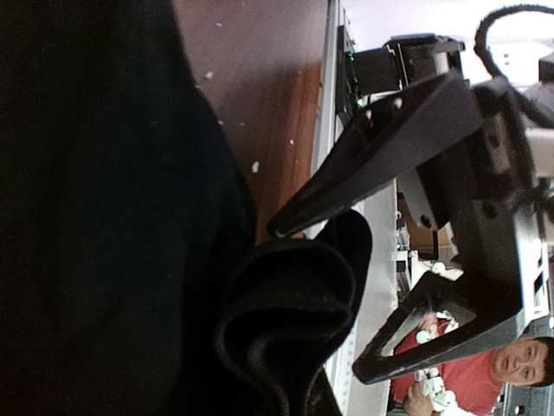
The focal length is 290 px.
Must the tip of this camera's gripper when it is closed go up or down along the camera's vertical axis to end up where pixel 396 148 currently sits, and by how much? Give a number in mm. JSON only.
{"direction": "up", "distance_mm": 73}

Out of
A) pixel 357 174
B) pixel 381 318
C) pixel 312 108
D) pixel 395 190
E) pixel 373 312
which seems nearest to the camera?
pixel 357 174

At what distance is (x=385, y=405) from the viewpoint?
1.740 feet

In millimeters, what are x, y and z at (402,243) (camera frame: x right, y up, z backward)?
(342, -78, -797)

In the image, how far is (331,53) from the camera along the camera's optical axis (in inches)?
12.81

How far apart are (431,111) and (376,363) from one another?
0.101 metres

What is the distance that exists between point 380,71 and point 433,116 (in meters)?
0.301

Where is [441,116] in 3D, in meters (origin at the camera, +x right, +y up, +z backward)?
(0.049, 0.031, -0.079)

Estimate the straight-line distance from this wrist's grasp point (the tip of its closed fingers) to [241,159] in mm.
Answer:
97

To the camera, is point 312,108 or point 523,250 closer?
point 523,250

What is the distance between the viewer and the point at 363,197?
0.090 m

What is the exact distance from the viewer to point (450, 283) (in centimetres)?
13.3

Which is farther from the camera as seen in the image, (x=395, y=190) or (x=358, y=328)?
(x=395, y=190)

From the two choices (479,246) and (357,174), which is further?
(479,246)

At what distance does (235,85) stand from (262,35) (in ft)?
0.203

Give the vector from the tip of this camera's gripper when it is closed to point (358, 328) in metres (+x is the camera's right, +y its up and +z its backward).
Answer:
(0.084, -0.077, -0.220)

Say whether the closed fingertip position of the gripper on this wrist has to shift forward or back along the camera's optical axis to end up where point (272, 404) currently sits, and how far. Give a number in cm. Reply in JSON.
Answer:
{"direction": "back", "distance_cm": 3.2}

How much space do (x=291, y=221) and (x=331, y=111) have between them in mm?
229

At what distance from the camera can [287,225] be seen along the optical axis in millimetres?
95

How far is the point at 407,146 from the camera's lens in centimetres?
8.2

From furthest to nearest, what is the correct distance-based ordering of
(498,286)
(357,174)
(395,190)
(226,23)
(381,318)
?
(395,190) > (381,318) > (226,23) > (498,286) > (357,174)

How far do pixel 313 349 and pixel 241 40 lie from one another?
15.9cm

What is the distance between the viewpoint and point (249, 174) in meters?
0.147

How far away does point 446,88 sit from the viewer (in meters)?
0.076

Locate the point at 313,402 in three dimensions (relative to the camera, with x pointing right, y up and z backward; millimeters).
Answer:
(7, -47, -64)

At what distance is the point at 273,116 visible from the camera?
17.5 cm

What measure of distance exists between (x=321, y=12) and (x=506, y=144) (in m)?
0.322
